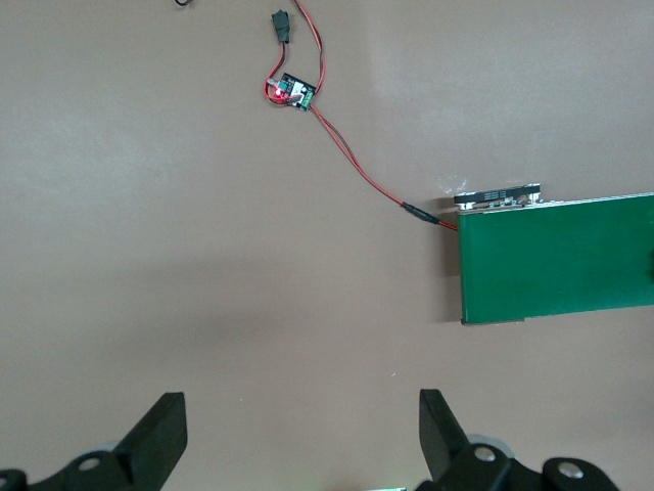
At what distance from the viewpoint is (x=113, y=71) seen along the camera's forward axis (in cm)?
54.9

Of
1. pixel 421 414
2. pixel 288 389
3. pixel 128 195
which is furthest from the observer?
pixel 288 389

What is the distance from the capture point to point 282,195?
0.577 meters

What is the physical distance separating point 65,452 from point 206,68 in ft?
2.192

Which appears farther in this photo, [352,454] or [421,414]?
[352,454]

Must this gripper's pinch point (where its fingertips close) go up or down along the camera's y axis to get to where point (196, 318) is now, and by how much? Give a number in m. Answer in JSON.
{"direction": "down", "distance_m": 0.045}

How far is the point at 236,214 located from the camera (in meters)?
0.583

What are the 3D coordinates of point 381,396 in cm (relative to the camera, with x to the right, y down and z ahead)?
(8.3, 23.5, 63.4)

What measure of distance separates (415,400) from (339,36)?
1.819 feet

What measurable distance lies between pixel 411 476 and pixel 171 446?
64.0 cm

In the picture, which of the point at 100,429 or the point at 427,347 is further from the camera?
the point at 100,429

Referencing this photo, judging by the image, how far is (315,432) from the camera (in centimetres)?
64.9

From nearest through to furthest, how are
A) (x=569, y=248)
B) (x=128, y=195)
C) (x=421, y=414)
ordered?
(x=421, y=414) → (x=569, y=248) → (x=128, y=195)

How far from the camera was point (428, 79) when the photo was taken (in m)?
0.542

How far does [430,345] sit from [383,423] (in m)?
0.154

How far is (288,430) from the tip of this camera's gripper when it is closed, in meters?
0.542

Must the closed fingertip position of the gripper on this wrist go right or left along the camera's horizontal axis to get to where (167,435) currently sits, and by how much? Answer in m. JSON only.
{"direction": "left", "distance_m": 0.044}

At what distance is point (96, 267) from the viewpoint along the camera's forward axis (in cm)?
60.4

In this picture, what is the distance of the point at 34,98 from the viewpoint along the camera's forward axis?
558mm

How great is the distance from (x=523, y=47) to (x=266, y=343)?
22.13 inches

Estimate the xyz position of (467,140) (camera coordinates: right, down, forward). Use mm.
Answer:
(194, -154, 557)

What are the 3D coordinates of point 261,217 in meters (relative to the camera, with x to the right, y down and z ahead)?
(-0.102, -0.048, 0.584)

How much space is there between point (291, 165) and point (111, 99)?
0.888 feet

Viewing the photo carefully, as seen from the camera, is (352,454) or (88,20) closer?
(88,20)

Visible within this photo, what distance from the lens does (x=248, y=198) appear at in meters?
0.579

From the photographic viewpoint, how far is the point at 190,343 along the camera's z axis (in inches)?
24.55

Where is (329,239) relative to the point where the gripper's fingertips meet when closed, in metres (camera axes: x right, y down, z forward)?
(0.009, -0.077, 0.424)
